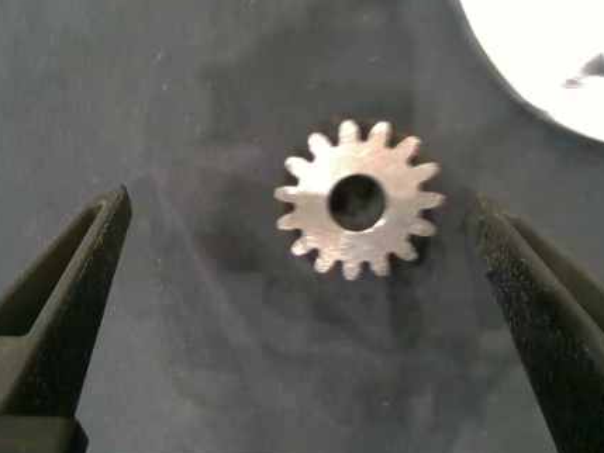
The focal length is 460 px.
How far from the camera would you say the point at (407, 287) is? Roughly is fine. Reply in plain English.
It's about 154 mm away.
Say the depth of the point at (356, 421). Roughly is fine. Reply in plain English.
Depth: 170 mm.
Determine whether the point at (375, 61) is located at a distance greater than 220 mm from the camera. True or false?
False.
